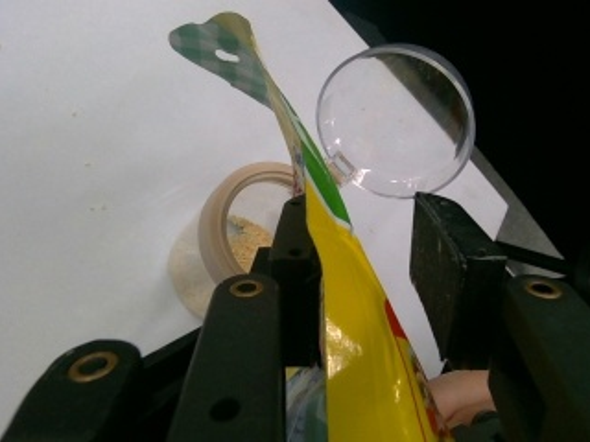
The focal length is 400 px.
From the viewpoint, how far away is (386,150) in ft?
0.69

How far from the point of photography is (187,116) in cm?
31.0

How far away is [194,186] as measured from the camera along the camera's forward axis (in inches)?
11.64

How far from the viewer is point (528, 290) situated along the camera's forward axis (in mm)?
70

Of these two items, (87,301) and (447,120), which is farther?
(87,301)

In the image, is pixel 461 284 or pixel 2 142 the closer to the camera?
pixel 461 284

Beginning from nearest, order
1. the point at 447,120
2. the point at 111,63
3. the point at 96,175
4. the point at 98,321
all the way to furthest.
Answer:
the point at 447,120
the point at 98,321
the point at 96,175
the point at 111,63

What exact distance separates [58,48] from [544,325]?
326 millimetres

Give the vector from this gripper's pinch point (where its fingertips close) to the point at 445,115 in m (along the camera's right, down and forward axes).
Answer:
(0.052, -0.052, 0.073)

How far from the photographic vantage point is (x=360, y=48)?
431mm

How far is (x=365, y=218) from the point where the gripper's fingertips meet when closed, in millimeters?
253

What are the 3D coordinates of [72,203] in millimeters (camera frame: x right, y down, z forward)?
(-136, -11, 257)

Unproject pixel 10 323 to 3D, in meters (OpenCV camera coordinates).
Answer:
(-0.151, 0.055, 0.225)

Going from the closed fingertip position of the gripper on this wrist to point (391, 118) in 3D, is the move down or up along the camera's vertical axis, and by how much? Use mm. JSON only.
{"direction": "up", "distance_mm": 55}

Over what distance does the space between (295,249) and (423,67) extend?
0.428 ft

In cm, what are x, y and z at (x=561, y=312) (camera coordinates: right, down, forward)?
(4.5, 1.5, 6.4)

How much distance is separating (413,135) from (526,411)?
0.16 m

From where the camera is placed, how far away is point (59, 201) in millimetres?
254

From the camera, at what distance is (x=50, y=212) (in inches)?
9.85

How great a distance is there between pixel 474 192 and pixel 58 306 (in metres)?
0.41

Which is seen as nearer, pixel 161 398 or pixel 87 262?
pixel 161 398

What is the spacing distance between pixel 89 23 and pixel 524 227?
1556mm

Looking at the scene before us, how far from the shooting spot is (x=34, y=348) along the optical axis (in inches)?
8.92

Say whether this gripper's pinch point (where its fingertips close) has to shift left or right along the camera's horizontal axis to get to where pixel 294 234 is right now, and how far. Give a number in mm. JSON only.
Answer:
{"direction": "left", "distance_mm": 19}

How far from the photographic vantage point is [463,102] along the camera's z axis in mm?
173

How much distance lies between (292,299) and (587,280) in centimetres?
37.3

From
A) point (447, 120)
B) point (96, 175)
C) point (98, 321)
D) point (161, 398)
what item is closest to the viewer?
point (161, 398)
